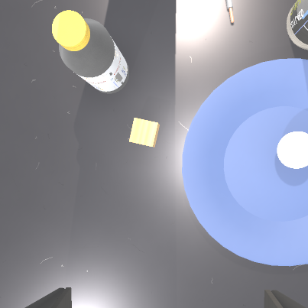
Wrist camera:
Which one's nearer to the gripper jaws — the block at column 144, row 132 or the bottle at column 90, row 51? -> the bottle
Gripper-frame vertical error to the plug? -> 0.240 m up
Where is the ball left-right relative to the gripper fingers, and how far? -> 0.150 m to the right
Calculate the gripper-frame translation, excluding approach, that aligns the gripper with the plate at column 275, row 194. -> 0.142 m to the right, 0.005 m up
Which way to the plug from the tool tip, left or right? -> right
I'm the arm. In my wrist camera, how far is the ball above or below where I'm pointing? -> 0.063 m up
